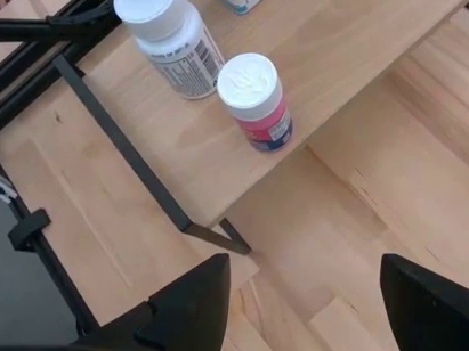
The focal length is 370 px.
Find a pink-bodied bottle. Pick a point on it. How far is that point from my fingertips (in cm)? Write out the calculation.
Where the fingertips would meet: pixel (310, 267), depth ≈ 10.9 cm
Pink-bodied bottle: pixel (248, 83), depth ≈ 22.6 cm
Forward = object depth − fingertip depth = 22.6 − 10.9 = 11.7 cm
Right of the fingertips ≈ -2.6 cm
Down from the fingertips ≈ -9.2 cm
Straight-line distance = √(forward² + right² + down²) = √(11.7² + (-2.6)² + (-9.2)²) = 15.1 cm
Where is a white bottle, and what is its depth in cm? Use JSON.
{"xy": [161, 18], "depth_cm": 23.4}
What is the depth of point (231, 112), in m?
0.233
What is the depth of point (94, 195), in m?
0.489
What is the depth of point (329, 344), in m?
0.396
